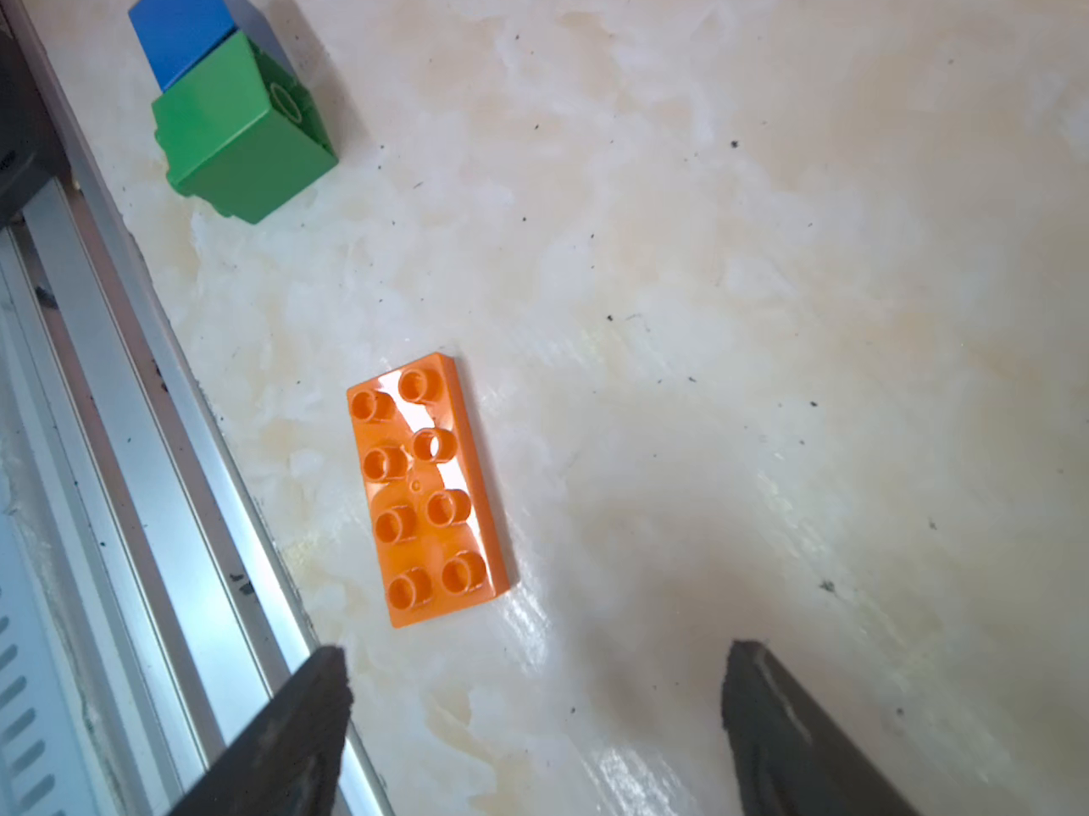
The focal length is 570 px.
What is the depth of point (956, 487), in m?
0.129
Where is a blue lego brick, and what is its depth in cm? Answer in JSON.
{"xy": [191, 11], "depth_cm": 18.2}
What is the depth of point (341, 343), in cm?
18.3
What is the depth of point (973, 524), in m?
0.127
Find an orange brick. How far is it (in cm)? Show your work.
Pixel: (439, 552)
Endpoints: (369, 502), (481, 474)
Size in the image = sqrt((481 - 369)^2 + (502 - 474)^2) = 115 px
Physical size ≈ 3.3 cm
Depth = focal length * physical size / size in the image = 570 * 3.3 / 115 = 16.4 cm
